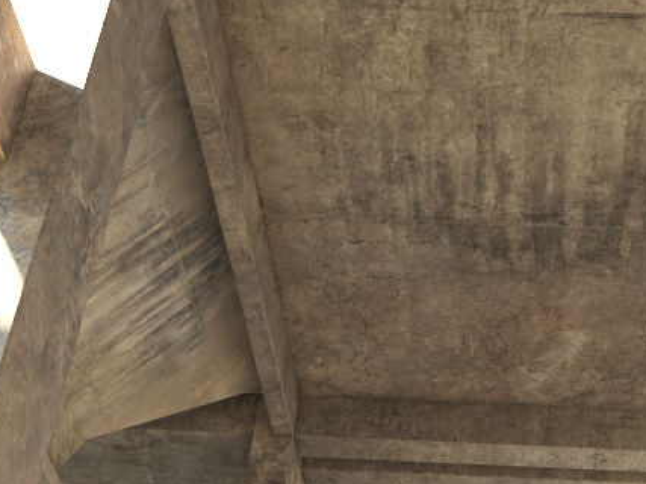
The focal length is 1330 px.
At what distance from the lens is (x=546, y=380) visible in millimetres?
13977

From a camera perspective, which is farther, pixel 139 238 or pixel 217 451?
pixel 217 451

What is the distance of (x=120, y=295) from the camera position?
1228 centimetres

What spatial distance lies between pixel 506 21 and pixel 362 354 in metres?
4.63

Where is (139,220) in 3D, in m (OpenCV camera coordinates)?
(-1.56, -0.16, 11.94)

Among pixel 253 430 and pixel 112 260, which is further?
pixel 253 430

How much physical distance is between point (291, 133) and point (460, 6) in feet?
6.63

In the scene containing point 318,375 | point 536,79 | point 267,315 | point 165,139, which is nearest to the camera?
point 536,79

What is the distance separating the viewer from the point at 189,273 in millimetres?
12796

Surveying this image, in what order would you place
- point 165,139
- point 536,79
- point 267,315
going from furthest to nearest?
point 267,315 → point 165,139 → point 536,79

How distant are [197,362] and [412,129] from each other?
11.9 feet

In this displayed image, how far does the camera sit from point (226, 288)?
524 inches

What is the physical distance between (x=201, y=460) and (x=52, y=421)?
8.45 meters

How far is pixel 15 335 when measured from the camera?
6.27 m

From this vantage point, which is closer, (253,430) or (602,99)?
(602,99)

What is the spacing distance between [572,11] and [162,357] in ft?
17.4

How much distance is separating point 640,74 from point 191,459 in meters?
6.98

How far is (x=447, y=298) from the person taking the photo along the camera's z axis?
518 inches

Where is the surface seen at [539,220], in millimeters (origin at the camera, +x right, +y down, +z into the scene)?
(1959, -207, 12130)

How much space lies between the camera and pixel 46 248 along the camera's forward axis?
6660 mm

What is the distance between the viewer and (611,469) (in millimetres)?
14161

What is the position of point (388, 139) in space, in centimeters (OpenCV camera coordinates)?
(56, -86, 1164)

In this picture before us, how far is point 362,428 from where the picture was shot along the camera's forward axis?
14.4 m
